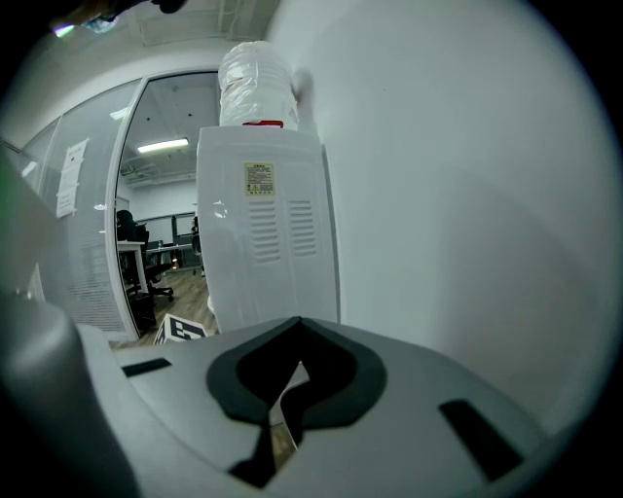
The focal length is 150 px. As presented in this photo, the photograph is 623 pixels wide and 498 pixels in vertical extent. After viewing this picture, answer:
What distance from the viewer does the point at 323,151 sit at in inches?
12.03

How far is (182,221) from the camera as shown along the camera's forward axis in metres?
3.618

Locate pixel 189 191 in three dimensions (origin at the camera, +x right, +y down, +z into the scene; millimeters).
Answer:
(-3534, -1704, 3517)

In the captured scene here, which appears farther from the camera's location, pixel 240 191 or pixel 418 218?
pixel 240 191

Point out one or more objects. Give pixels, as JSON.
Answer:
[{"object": "white water dispenser", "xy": [260, 233]}, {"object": "bottle", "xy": [256, 84]}]

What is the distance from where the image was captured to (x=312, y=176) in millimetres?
299

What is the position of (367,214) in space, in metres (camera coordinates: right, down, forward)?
(0.096, -0.055, 0.225)

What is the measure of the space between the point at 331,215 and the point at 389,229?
5.87 inches

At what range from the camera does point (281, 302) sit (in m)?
0.288

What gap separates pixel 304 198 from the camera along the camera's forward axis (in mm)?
294

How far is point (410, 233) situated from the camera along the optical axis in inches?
6.42

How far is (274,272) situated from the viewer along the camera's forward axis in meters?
0.280

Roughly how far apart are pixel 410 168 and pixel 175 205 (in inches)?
211.76

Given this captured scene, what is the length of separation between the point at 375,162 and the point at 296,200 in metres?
0.161

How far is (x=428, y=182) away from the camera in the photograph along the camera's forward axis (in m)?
0.130

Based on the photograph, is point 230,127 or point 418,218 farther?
point 230,127

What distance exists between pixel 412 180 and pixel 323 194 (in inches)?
7.53

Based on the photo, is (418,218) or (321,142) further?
(321,142)
